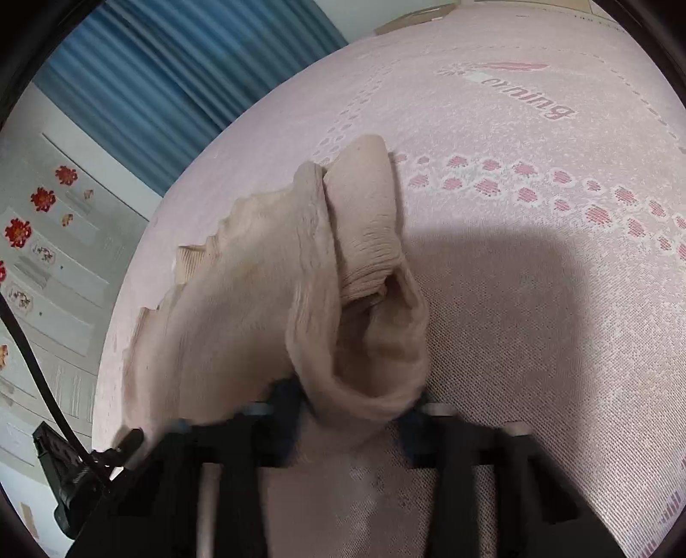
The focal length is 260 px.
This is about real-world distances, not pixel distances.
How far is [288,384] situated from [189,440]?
0.044 m

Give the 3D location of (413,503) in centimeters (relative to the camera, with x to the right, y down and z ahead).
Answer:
(2.8, 9.0, 8.5)

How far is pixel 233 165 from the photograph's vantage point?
0.492 m

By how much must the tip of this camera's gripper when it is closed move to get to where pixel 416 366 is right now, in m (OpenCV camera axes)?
(0.029, -0.004, -0.019)

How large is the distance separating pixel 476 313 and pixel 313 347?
76mm

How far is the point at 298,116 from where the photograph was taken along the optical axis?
16.71 inches

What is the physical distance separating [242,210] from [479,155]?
249 millimetres

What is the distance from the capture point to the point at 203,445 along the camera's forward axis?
64 mm

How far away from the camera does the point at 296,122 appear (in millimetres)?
412

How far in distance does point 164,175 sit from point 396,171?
7.337ft

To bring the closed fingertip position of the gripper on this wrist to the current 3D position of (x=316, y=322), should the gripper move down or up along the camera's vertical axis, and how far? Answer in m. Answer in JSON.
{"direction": "up", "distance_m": 0.024}

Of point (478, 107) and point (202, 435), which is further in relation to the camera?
point (478, 107)

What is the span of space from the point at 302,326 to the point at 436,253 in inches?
3.29

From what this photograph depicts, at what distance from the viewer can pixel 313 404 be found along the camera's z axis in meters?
0.096

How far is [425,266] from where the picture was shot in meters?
0.141

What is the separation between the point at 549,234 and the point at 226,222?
1.042 feet

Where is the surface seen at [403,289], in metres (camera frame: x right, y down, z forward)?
(0.027, -0.001, 0.130)

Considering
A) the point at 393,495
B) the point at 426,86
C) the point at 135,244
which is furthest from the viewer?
the point at 135,244

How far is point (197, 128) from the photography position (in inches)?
56.65

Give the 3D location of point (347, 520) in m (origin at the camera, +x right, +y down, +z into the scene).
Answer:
(0.000, 0.108, 0.091)

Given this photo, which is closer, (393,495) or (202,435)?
(202,435)

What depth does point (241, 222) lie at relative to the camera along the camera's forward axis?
267 mm

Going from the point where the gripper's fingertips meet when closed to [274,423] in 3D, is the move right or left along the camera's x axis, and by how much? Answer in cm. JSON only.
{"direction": "left", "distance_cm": 2.5}

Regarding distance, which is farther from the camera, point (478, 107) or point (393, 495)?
point (478, 107)

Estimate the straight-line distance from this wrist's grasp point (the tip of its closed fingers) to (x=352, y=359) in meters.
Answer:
0.003

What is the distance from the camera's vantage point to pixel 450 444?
63 millimetres

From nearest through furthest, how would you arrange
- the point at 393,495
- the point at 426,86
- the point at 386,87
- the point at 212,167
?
the point at 393,495 < the point at 426,86 < the point at 386,87 < the point at 212,167
